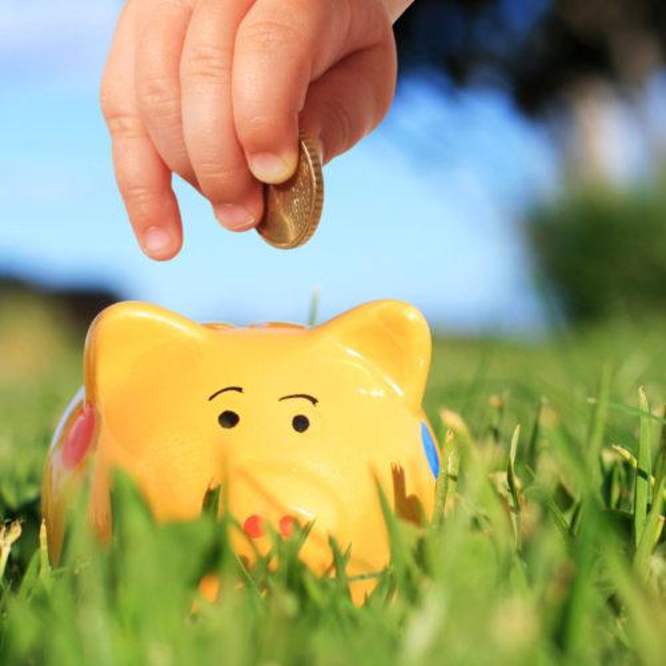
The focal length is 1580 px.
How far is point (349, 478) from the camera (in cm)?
27.4
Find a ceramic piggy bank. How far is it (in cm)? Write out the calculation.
Location: (256, 424)
Endpoints: (64, 418), (432, 434)
Size in pixels = sqrt((432 - 64)^2 + (434 - 418)^2) = 368 px
Actual size: about 6.5 cm
Depth = focal length * actual size / size in pixels = 1580 * 6.5 / 368 = 27.9 cm
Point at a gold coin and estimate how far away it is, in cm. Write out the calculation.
Location: (295, 201)
Endpoints: (277, 247), (315, 144)
Size in pixels = sqrt((315 - 277)^2 + (247 - 144)^2) = 110 px
Actual size: about 2.2 cm
Depth = focal length * actual size / size in pixels = 1580 * 2.2 / 110 = 31.6 cm
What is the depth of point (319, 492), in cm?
27.2
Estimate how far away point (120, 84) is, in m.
0.356
